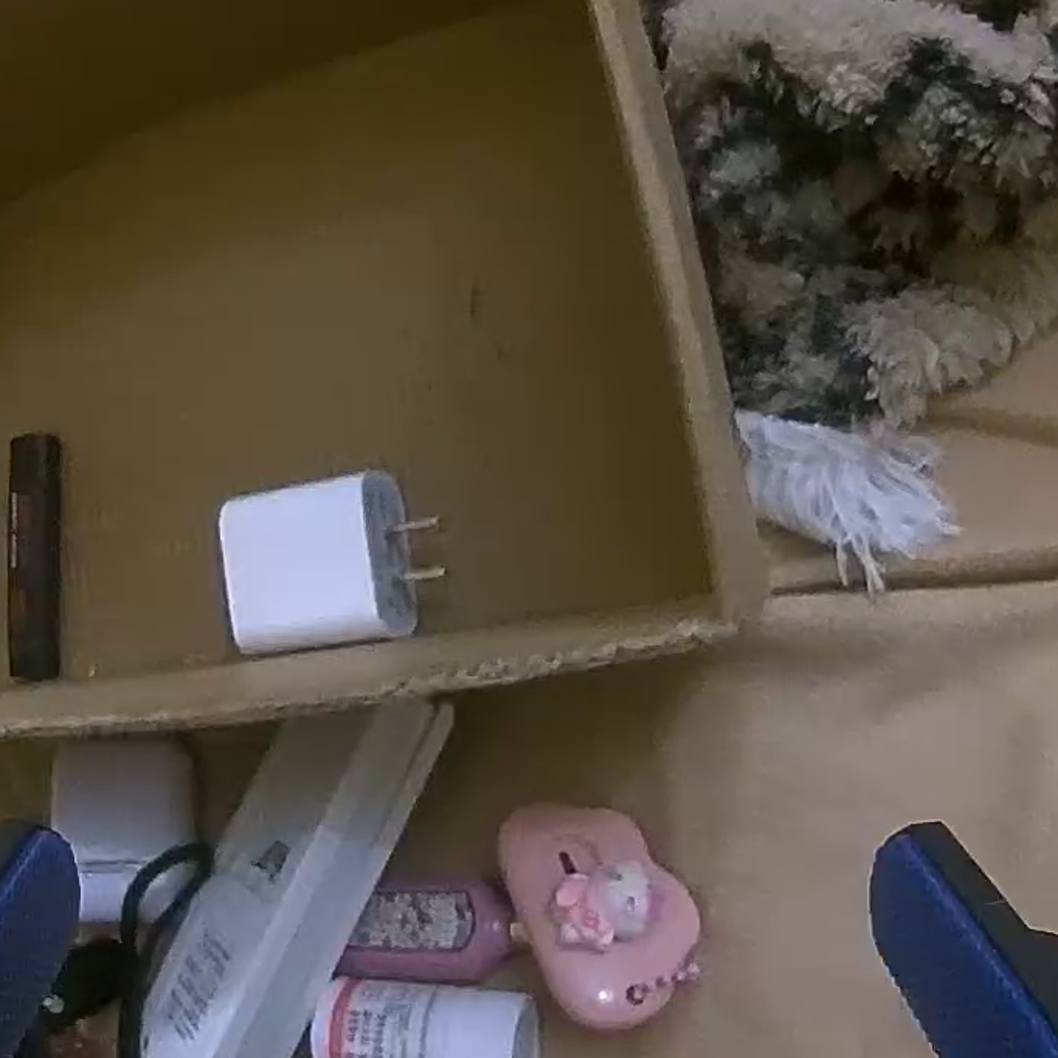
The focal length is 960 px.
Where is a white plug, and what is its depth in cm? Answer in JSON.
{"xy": [312, 562], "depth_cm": 23.5}
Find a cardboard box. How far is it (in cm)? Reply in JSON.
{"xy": [652, 104], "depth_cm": 14.7}
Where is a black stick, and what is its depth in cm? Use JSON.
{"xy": [34, 554], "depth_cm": 28.6}
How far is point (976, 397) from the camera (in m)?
0.211
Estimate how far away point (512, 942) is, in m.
0.209
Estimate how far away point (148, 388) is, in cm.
28.2
